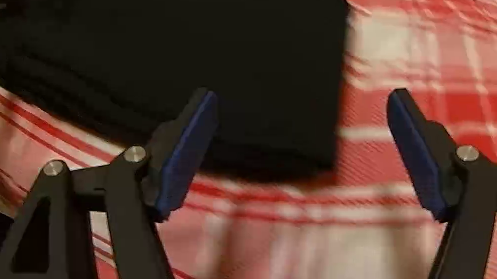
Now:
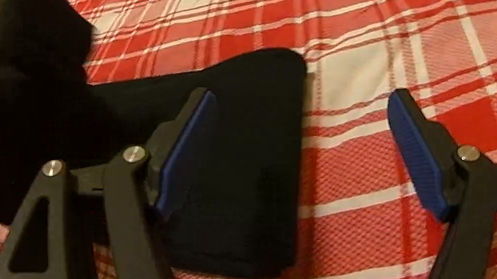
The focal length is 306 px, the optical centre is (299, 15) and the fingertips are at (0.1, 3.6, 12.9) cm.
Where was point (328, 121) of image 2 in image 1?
[357, 66]
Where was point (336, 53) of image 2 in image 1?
[369, 20]
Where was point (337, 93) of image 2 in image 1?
[370, 50]
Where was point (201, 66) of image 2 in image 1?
out of view
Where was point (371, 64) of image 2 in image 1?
[395, 39]
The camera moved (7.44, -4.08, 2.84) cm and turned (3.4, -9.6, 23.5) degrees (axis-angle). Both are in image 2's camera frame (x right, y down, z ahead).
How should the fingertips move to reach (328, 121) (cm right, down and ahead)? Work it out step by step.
Match in image 1: (357, 66)
Lens distortion: small
Without the rotation = (357, 66) rotated by (-3.4, 9.6, -23.5) degrees = (433, 48)
Parallax in x = 433 - 328 = 105 px
Pixels from centre = 433 - 299 = 134 px
Depth = (focal length * move right - pixels from centre * move ahead) / parallax = (306 * 7.44 - 134 * 2.84) / 105 = (2276.64 - 380.56) / 105 = 1896.08 / 105 = 18.1 cm
Right of the camera ≈ 1.8 cm
Down from the camera ≈ 6.6 cm
Offset = (right, down, depth) - fingertips = (1.8, 6.6, 18.1) - (0.1, 3.6, 12.9) = (1.7, 3.0, 5.2) cm
Between the fingers? no
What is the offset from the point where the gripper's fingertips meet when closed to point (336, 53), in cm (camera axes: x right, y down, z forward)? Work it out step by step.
Match in image 1: (369, 20)
Lens distortion: small
Without the rotation = (369, 20) rotated by (-3.4, 9.6, -23.5) degrees = (424, -2)
Parallax in x = 424 - 336 = 88 px
Pixels from centre = 424 - 299 = 125 px
Depth = (focal length * move right - pixels from centre * move ahead) / parallax = (306 * 7.44 - 125 * 2.84) / 88 = (2276.64 - 355) / 88 = 1921.64 / 88 = 21.8 cm
Right of the camera = (x - centre x) * depth / focal length = (336 - 299) * 21.8 / 306 = 2.6 cm
Down from the camera = (y - centre y) * depth / focal length = (53 - 15) * 21.8 / 306 = 2.7 cm
Offset = (right, down, depth) - fingertips = (2.6, 2.7, 21.8) - (0.1, 3.6, 12.9) = (2.5, -0.9, 8.9) cm
Between the fingers? no
